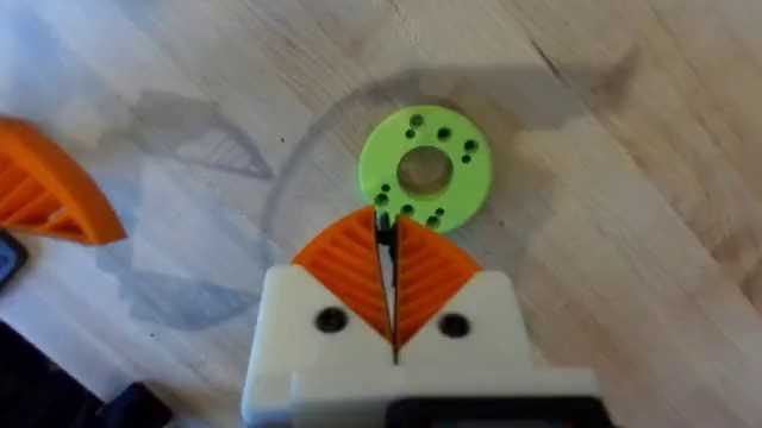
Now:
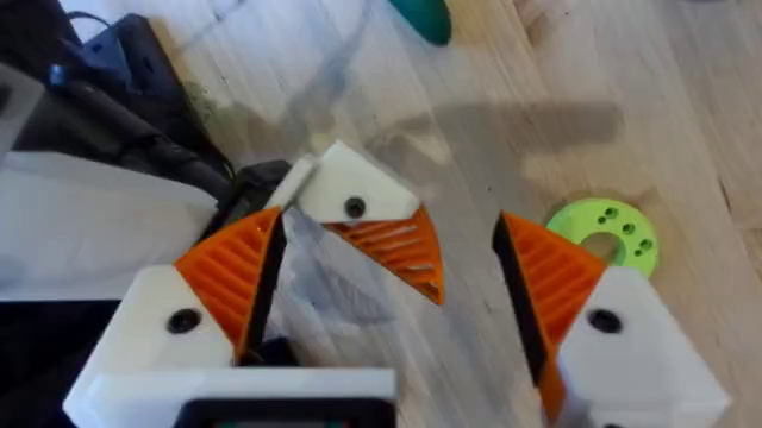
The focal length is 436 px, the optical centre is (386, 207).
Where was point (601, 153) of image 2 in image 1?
[388, 55]
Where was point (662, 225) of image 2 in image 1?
[485, 117]
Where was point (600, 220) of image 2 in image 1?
[409, 134]
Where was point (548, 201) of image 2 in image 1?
[353, 133]
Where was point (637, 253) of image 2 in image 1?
[465, 160]
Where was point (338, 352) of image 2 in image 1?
[201, 378]
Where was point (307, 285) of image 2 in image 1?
[136, 317]
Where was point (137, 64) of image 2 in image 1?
out of view
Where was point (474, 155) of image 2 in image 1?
[248, 105]
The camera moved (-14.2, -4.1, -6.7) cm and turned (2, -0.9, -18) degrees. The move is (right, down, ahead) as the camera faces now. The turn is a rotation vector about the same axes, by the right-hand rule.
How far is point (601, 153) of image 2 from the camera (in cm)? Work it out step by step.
Match in image 1: (388, 55)
Lens distortion: small
Without the rotation = (388, 55) rotated by (-2, 0.9, 18) degrees = (439, 80)
Shift in x = 439 - 601 = -162 px
Pixels from centre = 439 - 386 = 53 px
Depth = (focal length × move right - pixels from centre × move ahead) / shift = (436 × (-14.2) - 53 × (-6.7)) / (-162) = (-6191.2 - (-355.1)) / (-162) = -5836.1 / (-162) = 36.0 cm
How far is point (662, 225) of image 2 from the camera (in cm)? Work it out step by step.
Match in image 1: (485, 117)
Lens distortion: small
Without the rotation = (485, 117) rotated by (-2, 0.9, 18) degrees = (512, 168)
Shift in x = 512 - 662 = -150 px
Pixels from centre = 512 - 386 = 126 px
Depth = (focal length × move right - pixels from centre × move ahead) / shift = (436 × (-14.2) - 126 × (-6.7)) / (-150) = (-6191.2 - (-844.2)) / (-150) = -5347 / (-150) = 35.6 cm
